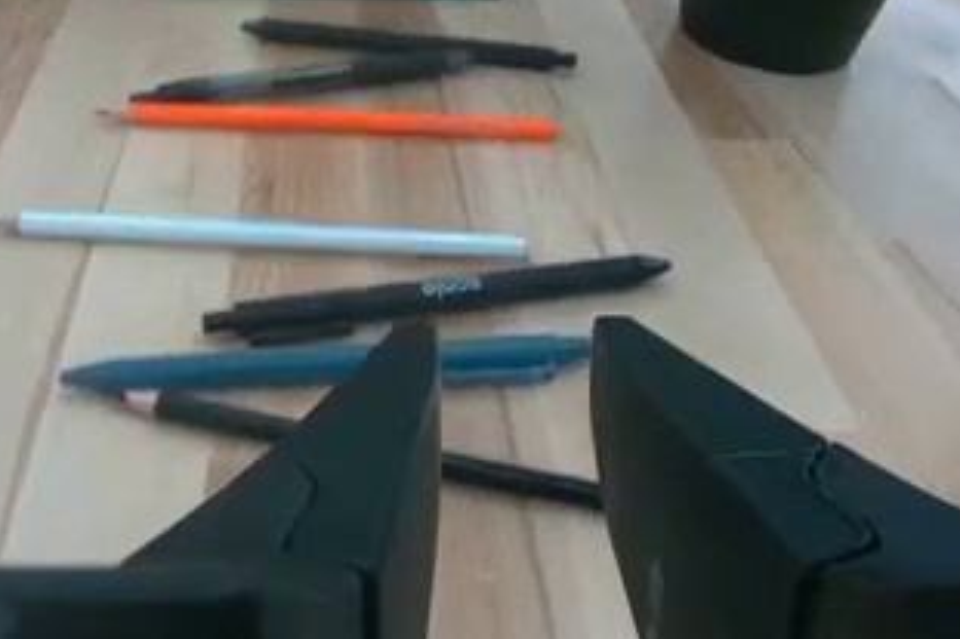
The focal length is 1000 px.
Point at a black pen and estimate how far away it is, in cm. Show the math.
Position in the image: (325, 313)
Endpoints: (205, 329), (661, 272)
Size in pixels = √((661 − 205)² + (329 − 272)²) = 460 px
Real size ≈ 14.3 cm
Distance from the camera = focal length × real size / size in pixels = 1000 × 14.3 / 460 = 31.1 cm
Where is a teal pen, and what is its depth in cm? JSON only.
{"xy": [523, 359], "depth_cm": 28.3}
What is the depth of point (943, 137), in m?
0.412
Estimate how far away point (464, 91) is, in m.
0.416
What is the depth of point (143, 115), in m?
0.376
